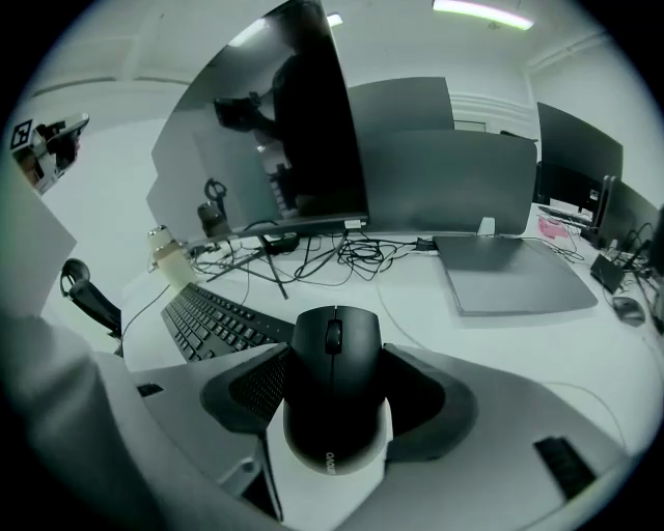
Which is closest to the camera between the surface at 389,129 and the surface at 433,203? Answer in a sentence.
The surface at 389,129 is nearer.
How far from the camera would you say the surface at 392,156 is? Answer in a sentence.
I'd say 820 mm.
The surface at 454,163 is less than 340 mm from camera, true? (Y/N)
N.
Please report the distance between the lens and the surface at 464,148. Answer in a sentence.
The camera is 651 mm from the surface at 464,148.
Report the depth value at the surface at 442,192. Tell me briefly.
Close to 849 mm.
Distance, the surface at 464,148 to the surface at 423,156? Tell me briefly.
About 268 mm.
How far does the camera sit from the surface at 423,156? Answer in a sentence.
Its depth is about 764 mm.
